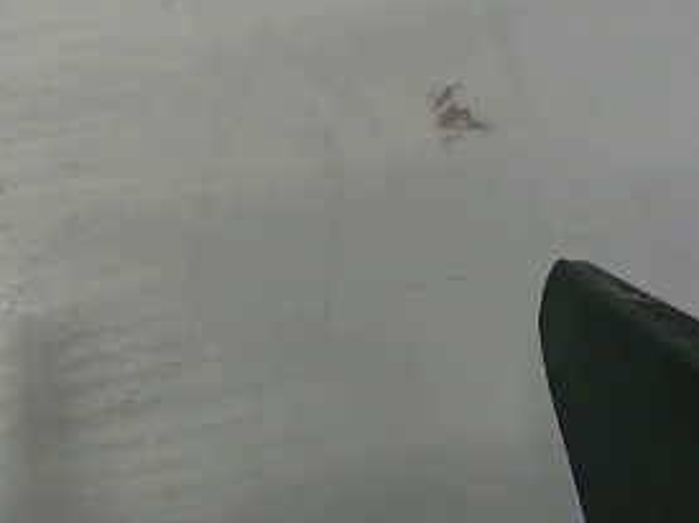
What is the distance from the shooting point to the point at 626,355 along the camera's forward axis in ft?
0.400

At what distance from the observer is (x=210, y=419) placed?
0.181 metres

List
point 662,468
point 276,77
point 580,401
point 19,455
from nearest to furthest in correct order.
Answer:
1. point 662,468
2. point 580,401
3. point 19,455
4. point 276,77

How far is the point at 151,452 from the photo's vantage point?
0.587 feet

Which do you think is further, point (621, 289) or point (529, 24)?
point (529, 24)

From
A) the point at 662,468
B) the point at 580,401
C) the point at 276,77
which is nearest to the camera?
the point at 662,468

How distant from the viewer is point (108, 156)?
190 millimetres

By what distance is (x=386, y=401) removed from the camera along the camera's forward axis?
185mm

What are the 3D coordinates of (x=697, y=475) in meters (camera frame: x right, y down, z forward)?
(0.034, 0.021, 0.104)

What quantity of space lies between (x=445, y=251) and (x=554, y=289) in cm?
4.5

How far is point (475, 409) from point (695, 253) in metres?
0.052

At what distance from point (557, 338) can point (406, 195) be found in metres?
0.055

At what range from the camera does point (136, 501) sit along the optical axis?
0.177 meters

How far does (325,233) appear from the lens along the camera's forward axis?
0.191 meters

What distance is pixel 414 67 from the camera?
7.87 inches

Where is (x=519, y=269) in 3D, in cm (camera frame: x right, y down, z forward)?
(3.1, 0.1, 19.3)

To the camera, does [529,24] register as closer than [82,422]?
No

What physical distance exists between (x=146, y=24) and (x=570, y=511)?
0.121 m

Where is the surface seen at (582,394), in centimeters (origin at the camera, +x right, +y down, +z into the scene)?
(3.0, 1.7, 13.7)

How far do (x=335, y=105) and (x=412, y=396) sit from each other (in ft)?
0.188

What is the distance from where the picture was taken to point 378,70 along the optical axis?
0.199 meters

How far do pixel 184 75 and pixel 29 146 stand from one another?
3.3 centimetres

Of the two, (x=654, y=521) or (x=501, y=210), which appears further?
(x=501, y=210)
